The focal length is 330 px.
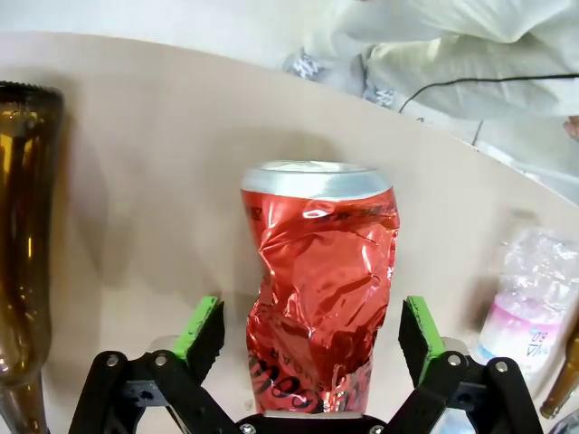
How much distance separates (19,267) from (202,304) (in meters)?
0.078

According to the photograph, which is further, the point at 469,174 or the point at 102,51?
the point at 469,174

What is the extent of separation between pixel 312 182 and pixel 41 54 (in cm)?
13.3

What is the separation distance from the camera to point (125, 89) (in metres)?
0.111

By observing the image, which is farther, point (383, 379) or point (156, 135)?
point (383, 379)

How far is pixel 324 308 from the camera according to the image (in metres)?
0.116

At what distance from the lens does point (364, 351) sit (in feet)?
0.402

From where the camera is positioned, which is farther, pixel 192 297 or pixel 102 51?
pixel 192 297

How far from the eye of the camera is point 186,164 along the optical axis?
12.6 cm

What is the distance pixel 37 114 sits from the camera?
0.282ft

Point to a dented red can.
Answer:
(321, 280)

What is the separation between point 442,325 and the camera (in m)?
0.183

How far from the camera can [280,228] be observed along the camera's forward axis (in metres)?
0.114

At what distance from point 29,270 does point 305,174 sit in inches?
4.48

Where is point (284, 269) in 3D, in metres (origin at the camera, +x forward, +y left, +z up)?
(0.116, 0.004, -0.013)

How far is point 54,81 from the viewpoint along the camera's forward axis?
10.1 centimetres

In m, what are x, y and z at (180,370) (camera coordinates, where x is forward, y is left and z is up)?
(0.089, 0.035, -0.041)

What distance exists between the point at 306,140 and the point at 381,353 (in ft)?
0.414
